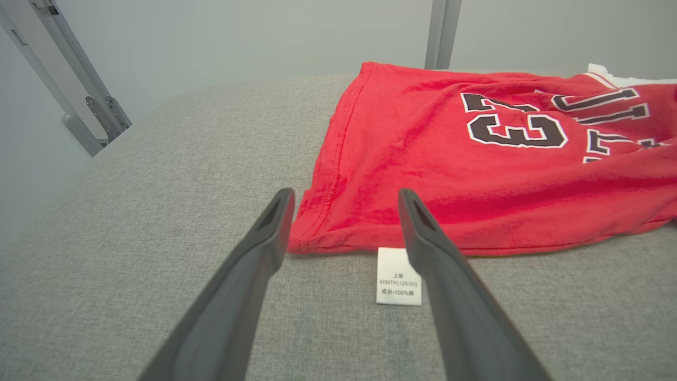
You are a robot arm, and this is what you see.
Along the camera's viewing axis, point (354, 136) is 25.6 centimetres out.
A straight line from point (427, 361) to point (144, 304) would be 17.3 centimetres long.
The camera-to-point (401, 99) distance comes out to 29.4 centimetres.
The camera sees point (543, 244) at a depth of 15.7 centimetres.
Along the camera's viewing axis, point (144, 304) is 16.0 centimetres out.
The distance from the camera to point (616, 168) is 17.8 centimetres.
